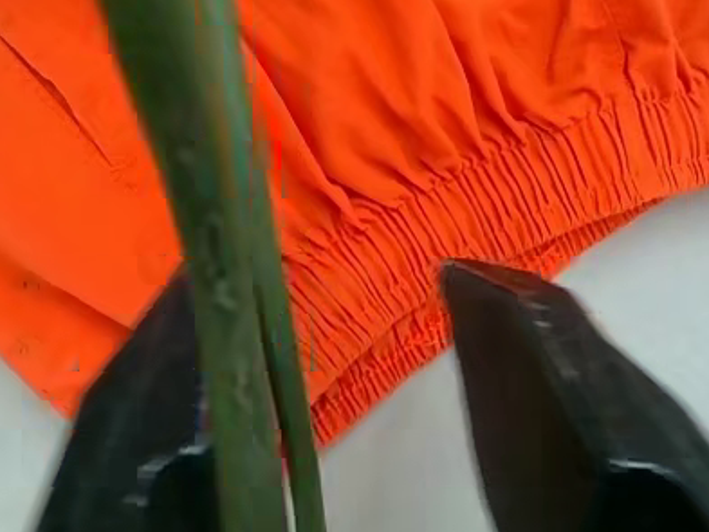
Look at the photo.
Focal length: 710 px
the surface at (462, 20) distance to camera:
14.1 cm
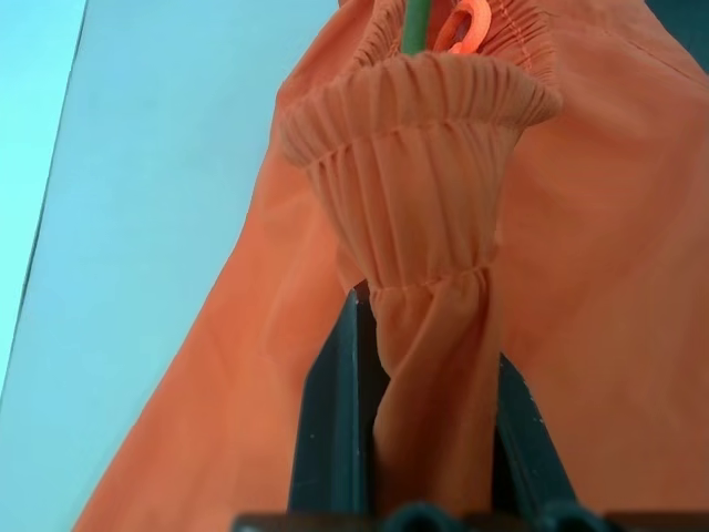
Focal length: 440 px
the surface at (437, 152) distance to camera:
6.2 cm
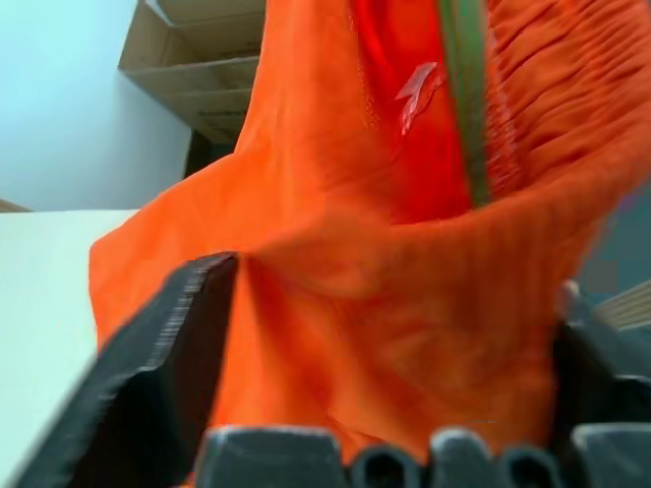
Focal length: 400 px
the surface at (590, 379) distance to camera:
6.5 cm
